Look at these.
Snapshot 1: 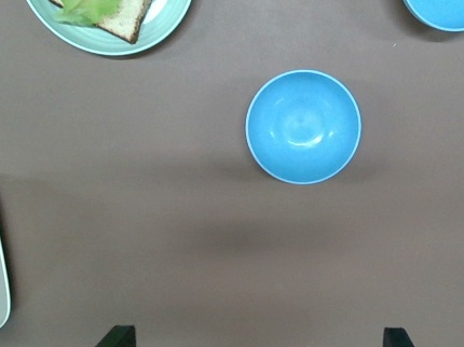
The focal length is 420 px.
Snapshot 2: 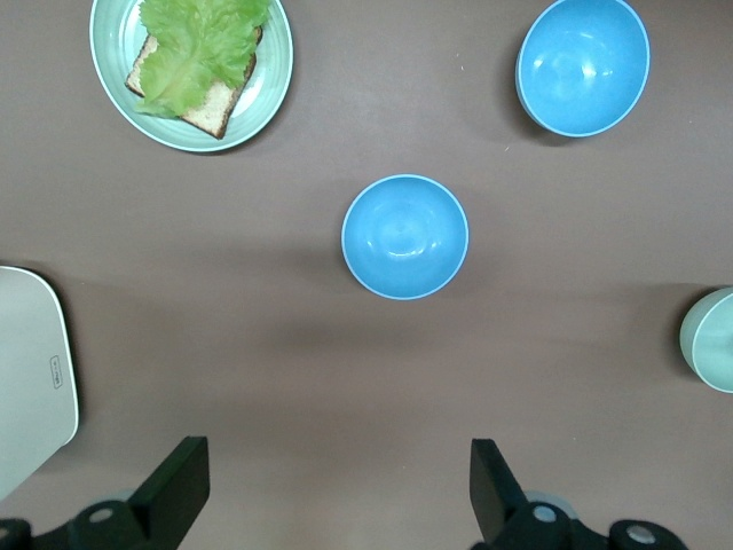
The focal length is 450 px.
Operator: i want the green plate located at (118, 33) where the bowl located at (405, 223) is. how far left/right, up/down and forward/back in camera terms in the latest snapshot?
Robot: Right by 29.9 cm, down by 18.9 cm, forward by 5.5 cm.
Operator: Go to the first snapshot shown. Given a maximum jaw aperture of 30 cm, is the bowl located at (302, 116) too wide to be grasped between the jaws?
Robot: No.
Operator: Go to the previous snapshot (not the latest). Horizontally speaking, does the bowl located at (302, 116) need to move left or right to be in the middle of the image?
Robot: Left.
